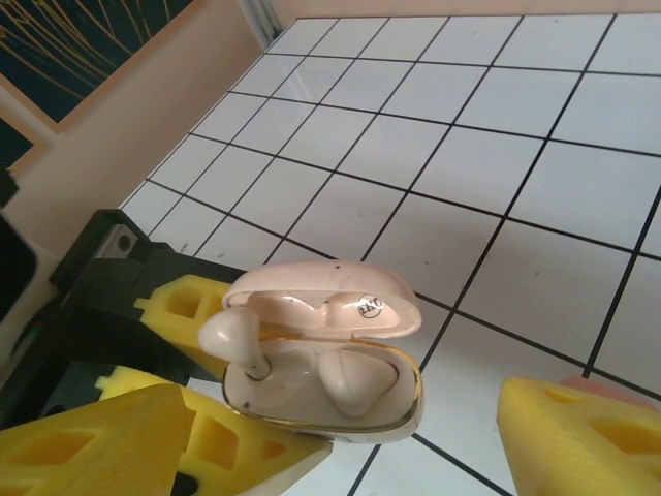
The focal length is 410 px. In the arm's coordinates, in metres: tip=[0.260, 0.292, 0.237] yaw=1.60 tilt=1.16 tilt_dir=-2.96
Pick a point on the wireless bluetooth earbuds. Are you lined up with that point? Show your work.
Wireless bluetooth earbuds: at (356, 380)
Where the gripper would land if lowered vertically: (345, 408)
Error right in the picture ~ 0.004 m
Error up in the picture ~ 0.005 m
Picture right, in the arm's axes = (cos(yaw), sin(yaw)) = (cos(1.60), sin(1.60)) = (-0.029, 1.000)
Picture up, in the arm's axes = (-sin(yaw), cos(yaw)) = (-1.000, -0.029)
Move = error right * picture right + error up * picture up = 0.004 * (-0.029, 1.000) + 0.005 * (-1.000, -0.029) = (-0.005, 0.004) m
Target = tip + move = (0.260, 0.292) + (-0.005, 0.004) = (0.255, 0.296) m
Length of the move = sqrt((-0.005)**2 + 0.004**2) = 0.006 m
Lined up (within 0.02 m)? 0.006 < 0.02, so yes
